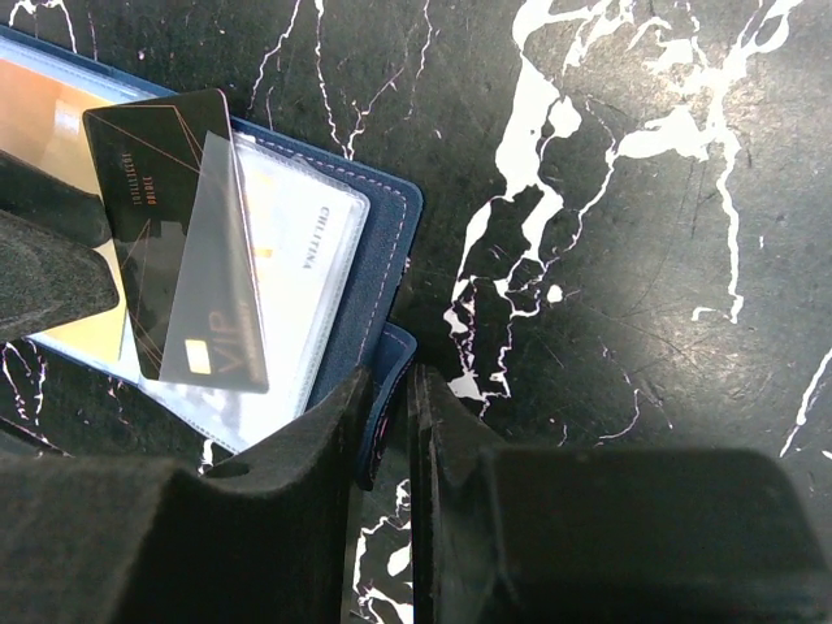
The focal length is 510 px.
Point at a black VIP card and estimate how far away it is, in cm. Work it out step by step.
Pixel: (163, 152)
Opposite edges: (153, 100), (201, 385)
Size in pixels = √((201 - 153)² + (385 - 100)²) = 289 px
Real size ≈ 8.5 cm
Depth = focal length × real size / size in pixels = 510 × 8.5 / 289 = 15.0 cm
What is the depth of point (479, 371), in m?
0.148
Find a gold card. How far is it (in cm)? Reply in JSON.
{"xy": [42, 129], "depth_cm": 15.5}
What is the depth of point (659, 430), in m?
0.138
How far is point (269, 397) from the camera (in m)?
0.157
